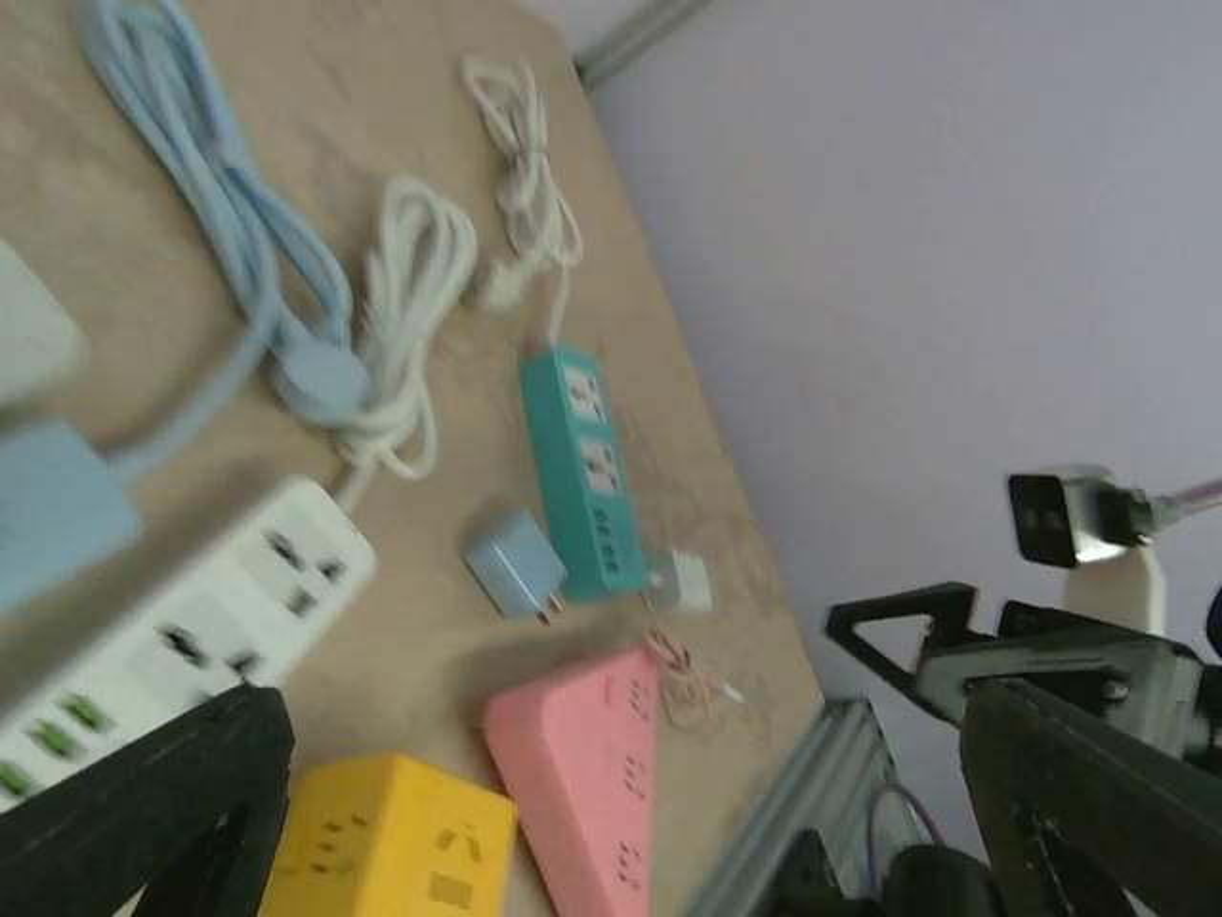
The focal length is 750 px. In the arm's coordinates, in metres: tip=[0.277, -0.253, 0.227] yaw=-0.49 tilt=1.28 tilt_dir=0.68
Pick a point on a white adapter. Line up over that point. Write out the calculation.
White adapter: at (235, 619)
Spot straight below the gripper: left of the picture
Offset right in the picture ~ 0.027 m
Offset up in the picture ~ 0.077 m
Picture right, in the arm's axes = (cos(yaw), sin(yaw)) = (cos(-0.49), sin(-0.49)) = (0.882, -0.471)
Picture up, in the arm's axes = (-sin(yaw), cos(yaw)) = (0.471, 0.882)
Move = offset right * picture right + offset up * picture up = 0.027 * (0.882, -0.471) + 0.077 * (0.471, 0.882) = (0.060, 0.055) m
Target = tip + move = (0.277, -0.253) + (0.060, 0.055) = (0.337, -0.198) m
Length of the move = sqrt(0.060**2 + 0.055**2) = 0.081 m
Lined up before the move (within 0.02 m)? 0.081 >= 0.02, so no
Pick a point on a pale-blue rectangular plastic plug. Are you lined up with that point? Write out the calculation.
Pale-blue rectangular plastic plug: at (69, 514)
Spot straight below the gripper: left of the picture
Offset right in the picture ~ -0.030 m (measured parallel to the ground, though from here the point appears right of the landing spot)
Offset up in the picture ~ 0.090 m
Picture right, in the arm's axes = (cos(yaw), sin(yaw)) = (cos(-0.49), sin(-0.49)) = (0.882, -0.471)
Picture up, in the arm's axes = (-sin(yaw), cos(yaw)) = (0.471, 0.882)
Move = offset right * picture right + offset up * picture up = -0.030 * (0.882, -0.471) + 0.090 * (0.471, 0.882) = (0.016, 0.094) m
Target = tip + move = (0.277, -0.253) + (0.016, 0.094) = (0.293, -0.159) m
Length of the move = sqrt(0.016**2 + 0.094**2) = 0.095 m
Lined up (within 0.02 m)? 0.095 >= 0.02, so no
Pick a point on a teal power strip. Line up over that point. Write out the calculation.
Teal power strip: at (579, 459)
Spot straight below the gripper: left of the picture
Offset right in the picture ~ 0.195 m
Offset up in the picture ~ 0.239 m
Picture right, in the arm's axes = (cos(yaw), sin(yaw)) = (cos(-0.49), sin(-0.49)) = (0.882, -0.471)
Picture up, in the arm's axes = (-sin(yaw), cos(yaw)) = (0.471, 0.882)
Move = offset right * picture right + offset up * picture up = 0.195 * (0.882, -0.471) + 0.239 * (0.471, 0.882) = (0.285, 0.119) m
Target = tip + move = (0.277, -0.253) + (0.285, 0.119) = (0.562, -0.134) m
Length of the move = sqrt(0.285**2 + 0.119**2) = 0.309 m
Lined up before the move (within 0.02 m)? 0.309 >= 0.02, so no
